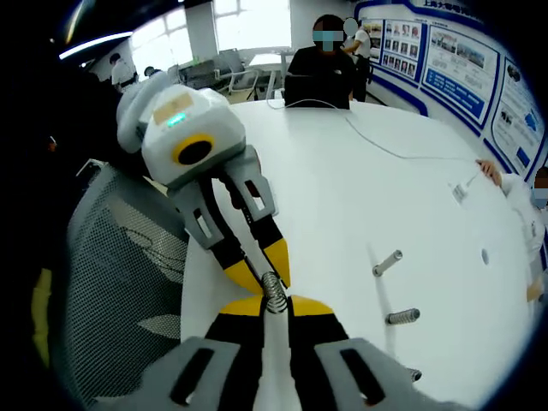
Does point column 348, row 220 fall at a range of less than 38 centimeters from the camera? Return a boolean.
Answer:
true
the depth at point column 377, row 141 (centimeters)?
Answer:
40.0
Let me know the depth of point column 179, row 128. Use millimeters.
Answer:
79
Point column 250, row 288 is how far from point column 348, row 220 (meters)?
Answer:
0.186
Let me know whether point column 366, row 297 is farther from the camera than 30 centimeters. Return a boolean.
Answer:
false
